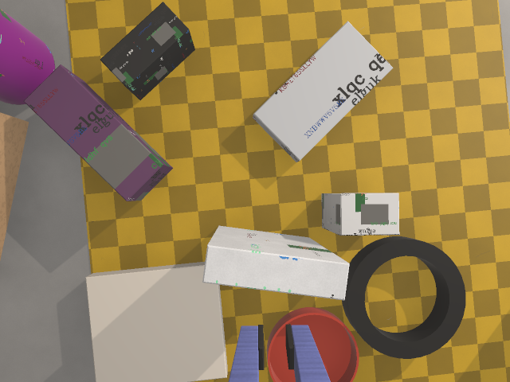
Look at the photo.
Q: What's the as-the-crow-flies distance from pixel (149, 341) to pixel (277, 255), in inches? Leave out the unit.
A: 7.1
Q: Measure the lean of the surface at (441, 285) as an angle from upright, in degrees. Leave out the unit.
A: 0
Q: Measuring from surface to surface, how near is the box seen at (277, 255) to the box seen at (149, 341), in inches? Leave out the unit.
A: 0.4
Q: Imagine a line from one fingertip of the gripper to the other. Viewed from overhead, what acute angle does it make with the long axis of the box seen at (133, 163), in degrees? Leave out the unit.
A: 46
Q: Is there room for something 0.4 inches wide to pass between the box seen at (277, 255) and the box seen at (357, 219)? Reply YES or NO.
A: YES.
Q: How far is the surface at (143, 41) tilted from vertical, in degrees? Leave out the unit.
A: 90
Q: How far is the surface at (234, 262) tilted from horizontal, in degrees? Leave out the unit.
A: 0
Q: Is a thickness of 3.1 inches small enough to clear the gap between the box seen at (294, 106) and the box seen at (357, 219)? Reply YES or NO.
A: NO.
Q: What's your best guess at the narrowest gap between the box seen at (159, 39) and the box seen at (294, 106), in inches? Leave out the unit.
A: 3.2
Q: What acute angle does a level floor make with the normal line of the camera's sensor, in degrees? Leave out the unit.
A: 88
